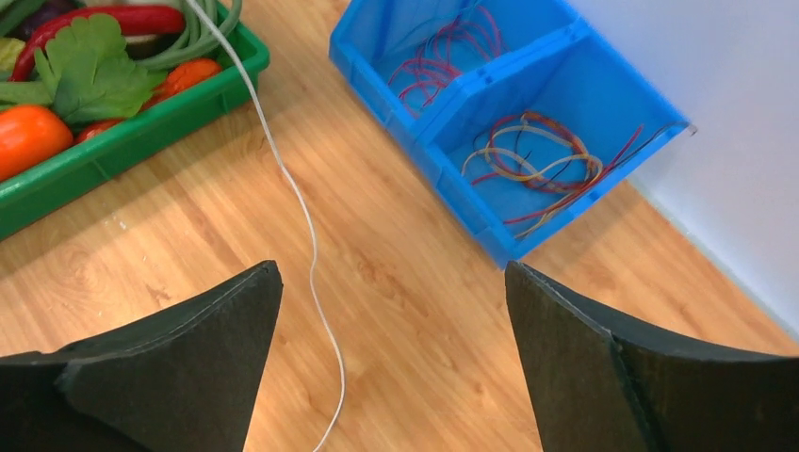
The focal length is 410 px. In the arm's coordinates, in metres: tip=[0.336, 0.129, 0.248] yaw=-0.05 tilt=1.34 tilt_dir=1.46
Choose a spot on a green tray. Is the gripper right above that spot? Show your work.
Green tray: at (78, 169)
Spot straight below the gripper: (324, 359)
Gap right in the picture: about -0.217 m
Gap up in the picture: about 0.136 m
Picture right, in the arm's axes = (cos(yaw), sin(yaw)) = (cos(-0.05), sin(-0.05)) = (0.999, -0.050)
Picture up, in the arm's axes = (-sin(yaw), cos(yaw)) = (0.050, 0.999)
Move = gap right * picture right + gap up * picture up = -0.217 * (0.999, -0.050) + 0.136 * (0.050, 0.999) = (-0.210, 0.147) m
Target = tip + move = (0.336, 0.129) + (-0.210, 0.147) = (0.126, 0.276) m
Distance to move = sqrt((-0.210)^2 + 0.147^2) = 0.256 m
Lined up (within 0.02 m)? 0.256 >= 0.02, so no
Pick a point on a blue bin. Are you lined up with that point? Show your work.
Blue bin: at (559, 74)
Spot straight below the gripper: (324, 359)
Gap right in the picture: about 0.245 m
Gap up in the picture: about 0.323 m
Picture right, in the arm's axes = (cos(yaw), sin(yaw)) = (cos(-0.05), sin(-0.05)) = (0.999, -0.050)
Picture up, in the arm's axes = (-sin(yaw), cos(yaw)) = (0.050, 0.999)
Move = gap right * picture right + gap up * picture up = 0.245 * (0.999, -0.050) + 0.323 * (0.050, 0.999) = (0.261, 0.310) m
Target = tip + move = (0.336, 0.129) + (0.261, 0.310) = (0.597, 0.439) m
Distance to move = sqrt(0.261^2 + 0.310^2) = 0.405 m
Lined up (within 0.02 m)? 0.405 >= 0.02, so no
